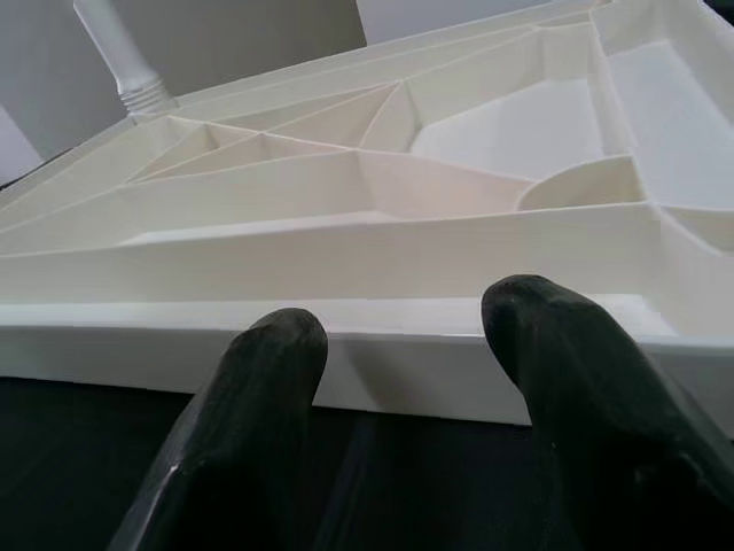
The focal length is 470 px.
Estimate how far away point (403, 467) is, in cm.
11.6
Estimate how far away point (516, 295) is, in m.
0.087
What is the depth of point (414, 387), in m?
0.117
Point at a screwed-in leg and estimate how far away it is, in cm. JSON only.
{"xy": [243, 452], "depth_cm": 6.0}
